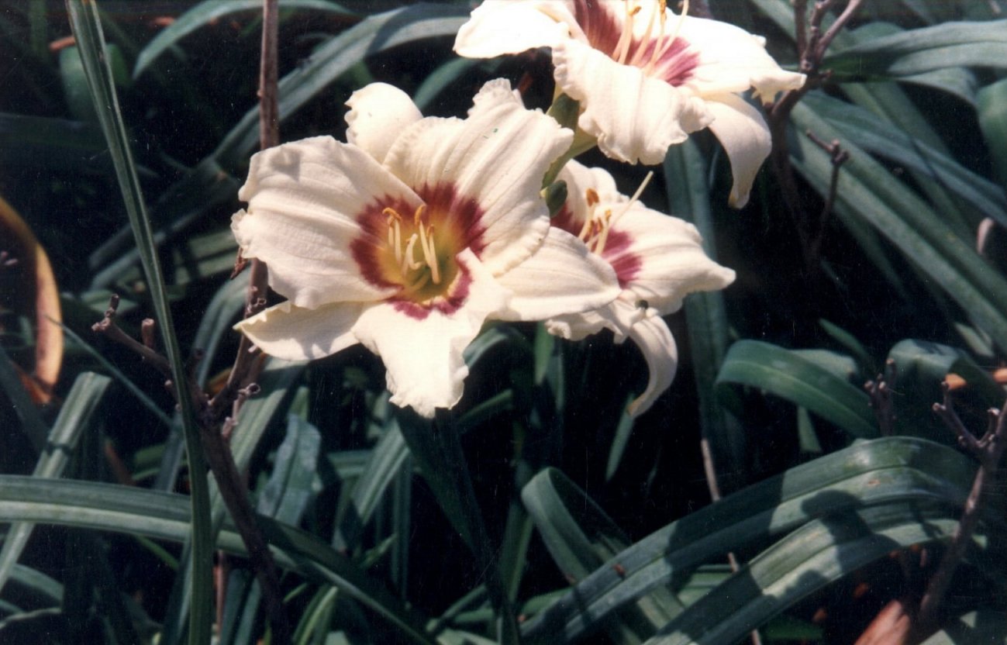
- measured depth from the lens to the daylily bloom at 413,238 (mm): 383
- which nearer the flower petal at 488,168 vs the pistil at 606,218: flower petal
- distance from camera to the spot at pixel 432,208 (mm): 392
